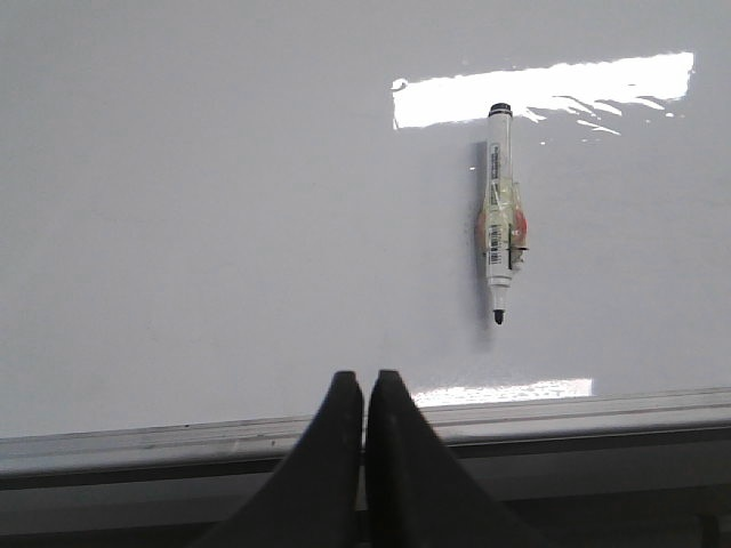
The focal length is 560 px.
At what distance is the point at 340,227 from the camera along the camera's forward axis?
1.160 feet

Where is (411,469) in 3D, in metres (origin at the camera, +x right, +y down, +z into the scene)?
(0.006, 0.030, 0.078)

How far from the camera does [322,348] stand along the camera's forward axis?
1.085ft

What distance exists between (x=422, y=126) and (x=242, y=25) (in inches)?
5.71

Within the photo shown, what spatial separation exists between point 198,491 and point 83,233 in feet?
0.560

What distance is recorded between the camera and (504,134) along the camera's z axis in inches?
13.60

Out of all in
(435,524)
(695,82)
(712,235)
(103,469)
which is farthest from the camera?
(695,82)

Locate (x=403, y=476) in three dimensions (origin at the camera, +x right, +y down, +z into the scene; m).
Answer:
(0.005, 0.030, 0.076)

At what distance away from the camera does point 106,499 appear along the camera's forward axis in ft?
1.073

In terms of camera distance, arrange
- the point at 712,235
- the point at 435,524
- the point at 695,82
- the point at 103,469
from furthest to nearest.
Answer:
1. the point at 695,82
2. the point at 712,235
3. the point at 103,469
4. the point at 435,524

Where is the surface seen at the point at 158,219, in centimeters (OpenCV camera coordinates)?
(-13.1, -2.0, 35.6)

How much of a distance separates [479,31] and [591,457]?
28.3 cm

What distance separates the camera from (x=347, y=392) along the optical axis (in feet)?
0.334

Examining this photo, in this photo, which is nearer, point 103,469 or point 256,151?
point 103,469

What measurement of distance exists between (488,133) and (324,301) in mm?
146

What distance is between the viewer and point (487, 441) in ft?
1.023

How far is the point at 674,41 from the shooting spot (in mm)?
389

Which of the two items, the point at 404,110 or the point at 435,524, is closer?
the point at 435,524

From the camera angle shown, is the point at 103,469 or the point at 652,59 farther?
the point at 652,59

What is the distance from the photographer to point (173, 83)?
38.3 cm

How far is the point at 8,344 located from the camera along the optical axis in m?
0.333

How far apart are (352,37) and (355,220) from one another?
0.441 feet

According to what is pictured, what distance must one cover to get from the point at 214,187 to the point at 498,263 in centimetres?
18.4
